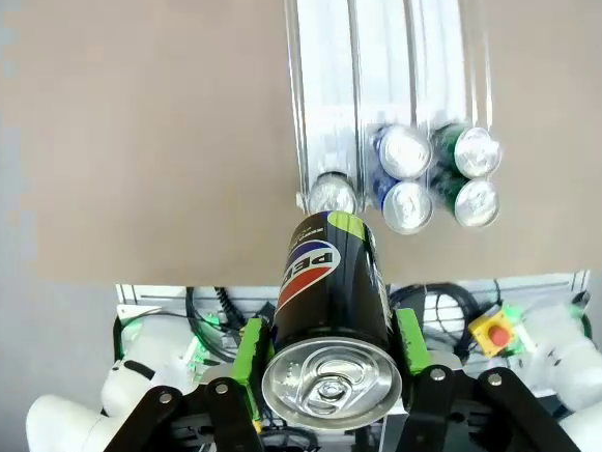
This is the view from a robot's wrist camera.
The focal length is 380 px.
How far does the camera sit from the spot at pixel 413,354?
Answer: 11.1 centimetres
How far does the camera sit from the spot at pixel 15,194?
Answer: 152.6 centimetres
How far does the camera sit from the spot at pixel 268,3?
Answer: 43.3 centimetres
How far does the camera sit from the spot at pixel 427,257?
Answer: 52.4 centimetres
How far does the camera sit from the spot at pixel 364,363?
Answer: 11.8 centimetres
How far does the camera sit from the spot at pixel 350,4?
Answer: 42.2 centimetres
